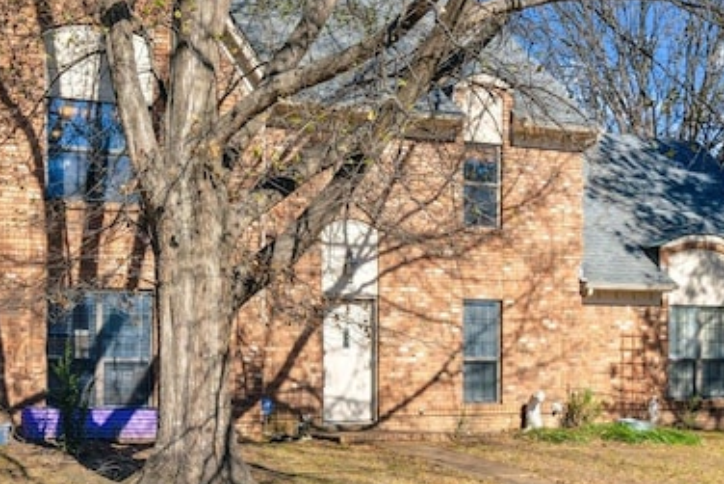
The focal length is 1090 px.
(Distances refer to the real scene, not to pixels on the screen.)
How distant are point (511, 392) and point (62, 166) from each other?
8.25m

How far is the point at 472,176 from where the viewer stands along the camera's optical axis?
18189 mm

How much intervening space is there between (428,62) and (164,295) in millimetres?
3113

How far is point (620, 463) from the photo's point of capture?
15.6m

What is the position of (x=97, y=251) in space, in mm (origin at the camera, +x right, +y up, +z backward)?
(-3622, -134, -14767)

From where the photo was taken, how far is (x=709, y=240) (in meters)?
20.3

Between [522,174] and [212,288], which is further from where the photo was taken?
[522,174]

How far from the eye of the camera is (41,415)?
14.1 metres

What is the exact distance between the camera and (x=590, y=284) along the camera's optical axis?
61.6 feet

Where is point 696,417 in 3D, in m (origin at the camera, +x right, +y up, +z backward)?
(6.00, -3.14, -20.20)

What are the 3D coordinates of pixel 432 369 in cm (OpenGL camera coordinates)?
(112, -202, -1765)

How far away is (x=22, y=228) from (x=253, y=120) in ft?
18.3

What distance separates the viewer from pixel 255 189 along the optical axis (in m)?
10.4

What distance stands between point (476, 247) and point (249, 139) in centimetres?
846

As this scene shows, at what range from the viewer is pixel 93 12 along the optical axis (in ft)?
41.8

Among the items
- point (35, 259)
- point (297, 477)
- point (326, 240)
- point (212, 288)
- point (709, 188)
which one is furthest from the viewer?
point (709, 188)

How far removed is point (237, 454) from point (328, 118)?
10.5ft

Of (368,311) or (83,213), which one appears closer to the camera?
(83,213)

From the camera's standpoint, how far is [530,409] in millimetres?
18326

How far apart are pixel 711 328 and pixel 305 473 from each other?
10.7 meters

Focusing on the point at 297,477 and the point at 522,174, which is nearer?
the point at 297,477

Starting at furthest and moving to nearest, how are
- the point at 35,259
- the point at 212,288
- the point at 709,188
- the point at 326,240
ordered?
the point at 709,188 > the point at 326,240 > the point at 35,259 > the point at 212,288

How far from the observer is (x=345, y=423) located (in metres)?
17.3
